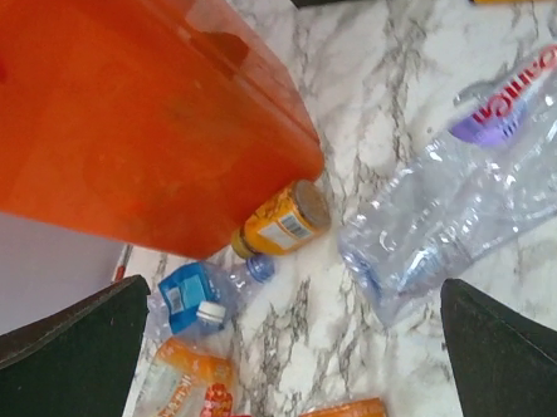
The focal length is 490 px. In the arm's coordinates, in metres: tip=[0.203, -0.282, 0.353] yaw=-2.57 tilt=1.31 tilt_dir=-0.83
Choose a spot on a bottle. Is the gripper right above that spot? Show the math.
Bottle: at (514, 160)
Spot straight below the gripper: (522, 379)
Gap right in the picture ≈ 0.057 m
Gap up in the picture ≈ 0.067 m
Picture right, in the arm's axes = (cos(yaw), sin(yaw)) = (cos(-2.57), sin(-2.57)) = (-0.841, -0.541)
Picture up, in the arm's axes = (-sin(yaw), cos(yaw)) = (0.541, -0.841)
Move = gap right × picture right + gap up × picture up = 0.057 × (-0.841, -0.541) + 0.067 × (0.541, -0.841) = (-0.012, -0.087) m
Target = tip + move = (0.203, -0.282) + (-0.012, -0.087) = (0.191, -0.369) m
Distance to move = √((-0.012)² + (-0.087)²) = 0.088 m
Lined up (within 0.02 m)? 0.088 ≥ 0.02, so no
